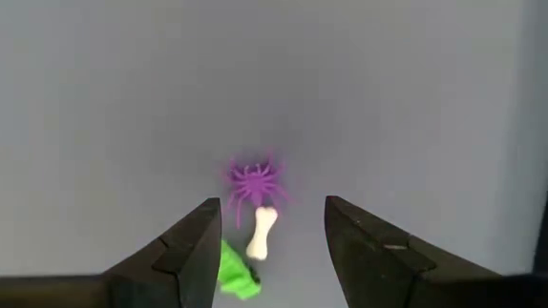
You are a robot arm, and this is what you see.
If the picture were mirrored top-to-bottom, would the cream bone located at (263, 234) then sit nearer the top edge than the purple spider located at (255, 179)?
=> yes
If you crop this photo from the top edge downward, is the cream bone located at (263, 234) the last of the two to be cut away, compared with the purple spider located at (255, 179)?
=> yes
